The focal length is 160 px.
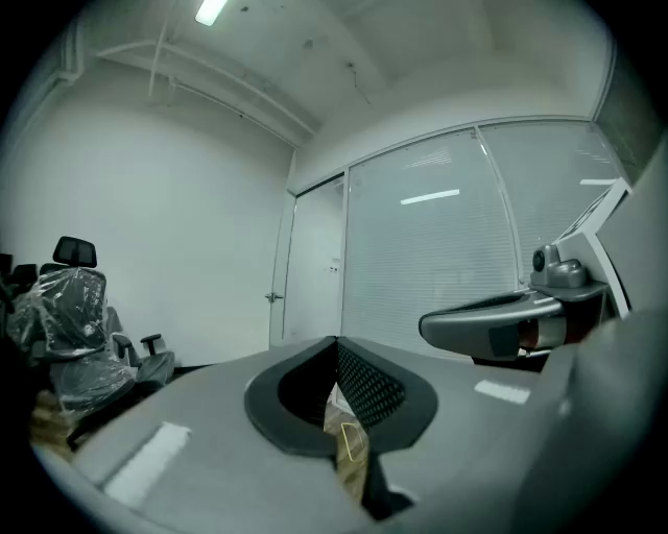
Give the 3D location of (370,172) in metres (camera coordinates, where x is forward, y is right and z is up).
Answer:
(1.253, 0.314, 0.813)

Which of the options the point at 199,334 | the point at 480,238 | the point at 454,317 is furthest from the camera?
the point at 199,334

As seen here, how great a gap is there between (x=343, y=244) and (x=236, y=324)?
143.3cm

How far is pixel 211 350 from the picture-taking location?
49.25 inches

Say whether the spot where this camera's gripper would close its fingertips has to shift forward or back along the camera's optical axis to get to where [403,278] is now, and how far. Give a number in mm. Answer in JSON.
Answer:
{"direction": "forward", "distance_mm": 883}

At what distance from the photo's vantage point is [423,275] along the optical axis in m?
0.92

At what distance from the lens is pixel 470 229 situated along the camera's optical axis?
0.76 meters

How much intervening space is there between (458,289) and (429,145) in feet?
3.56

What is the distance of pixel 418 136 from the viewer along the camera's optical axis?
3.195ft

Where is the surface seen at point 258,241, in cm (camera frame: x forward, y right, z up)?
(177.5, -91.4, 28.0)

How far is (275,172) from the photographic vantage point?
195.2 cm

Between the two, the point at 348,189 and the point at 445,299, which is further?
the point at 348,189

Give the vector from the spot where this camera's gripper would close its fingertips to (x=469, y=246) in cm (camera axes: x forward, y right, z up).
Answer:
(65.3, 79.0, 16.0)

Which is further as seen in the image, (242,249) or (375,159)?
(242,249)

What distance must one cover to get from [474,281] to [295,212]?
2015 mm

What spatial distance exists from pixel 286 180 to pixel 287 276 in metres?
1.41

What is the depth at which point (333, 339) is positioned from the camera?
10.6 cm

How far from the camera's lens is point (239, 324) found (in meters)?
1.53

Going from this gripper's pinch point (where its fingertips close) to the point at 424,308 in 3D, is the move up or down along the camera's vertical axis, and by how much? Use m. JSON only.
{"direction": "down", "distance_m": 0.219}

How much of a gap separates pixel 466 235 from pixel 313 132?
7.440 feet

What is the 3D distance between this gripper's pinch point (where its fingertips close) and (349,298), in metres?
1.15

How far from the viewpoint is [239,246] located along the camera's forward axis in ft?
5.22

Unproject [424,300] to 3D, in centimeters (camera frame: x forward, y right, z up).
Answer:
(89.3, 56.1, -22.7)

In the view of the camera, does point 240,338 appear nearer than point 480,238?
No

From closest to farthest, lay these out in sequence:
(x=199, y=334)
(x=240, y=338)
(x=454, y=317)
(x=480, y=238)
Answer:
(x=454, y=317) → (x=480, y=238) → (x=199, y=334) → (x=240, y=338)

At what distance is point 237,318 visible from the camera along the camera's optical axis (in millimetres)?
1516

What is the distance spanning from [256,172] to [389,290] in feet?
6.78
